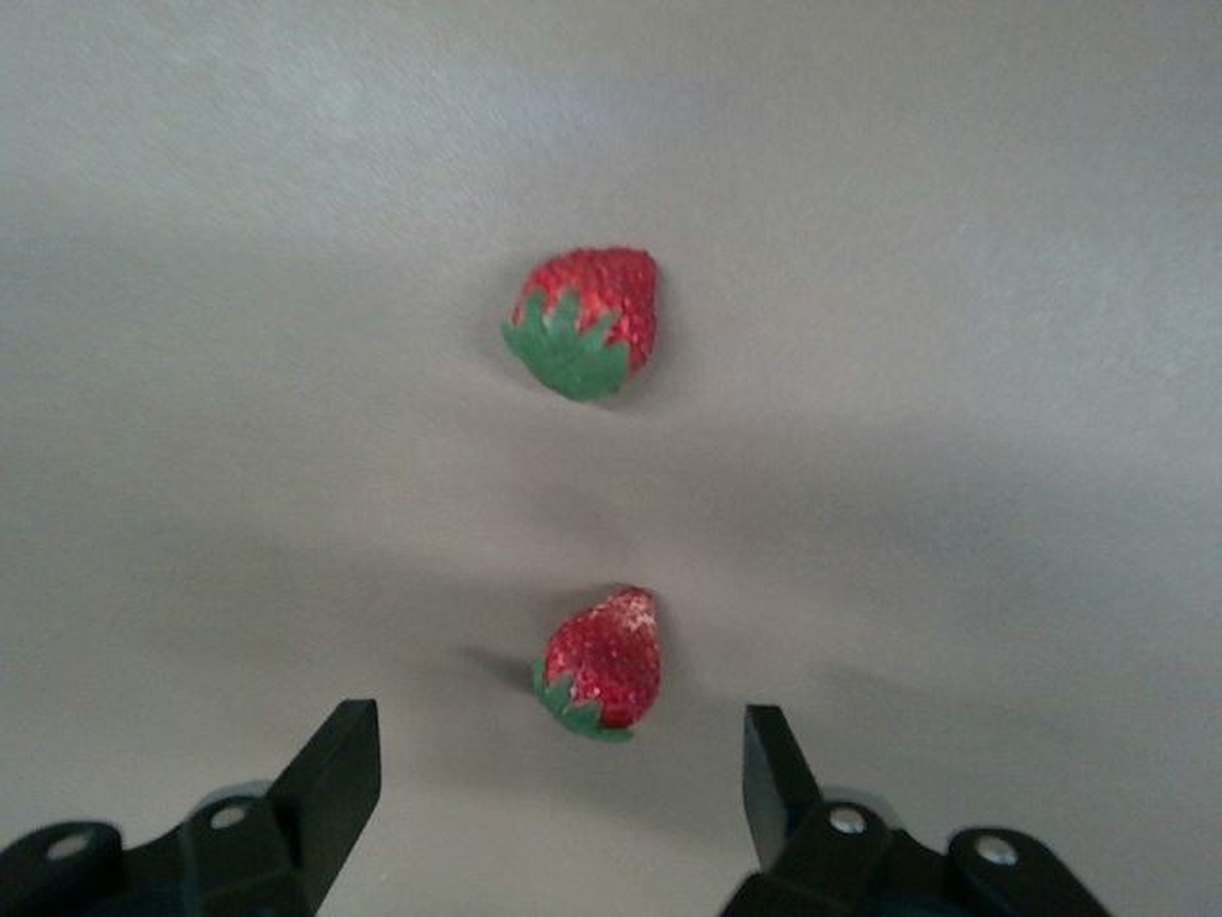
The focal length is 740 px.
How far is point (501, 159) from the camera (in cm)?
17.1
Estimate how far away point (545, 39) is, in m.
0.165
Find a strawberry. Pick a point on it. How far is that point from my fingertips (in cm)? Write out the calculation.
Where the fingertips would meet: pixel (567, 730), depth: about 16.4 cm
Strawberry: pixel (583, 325), depth: about 15.0 cm
Forward = object depth - fingertip depth = 15.0 - 16.4 = -1.4 cm
Right of the fingertips: about 0.4 cm
Down from the fingertips: about -8.7 cm
Total distance = sqrt(forward^2 + right^2 + down^2) = sqrt((-1.4)^2 + 0.4^2 + (-8.7)^2) = 8.8 cm
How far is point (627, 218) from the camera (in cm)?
17.3
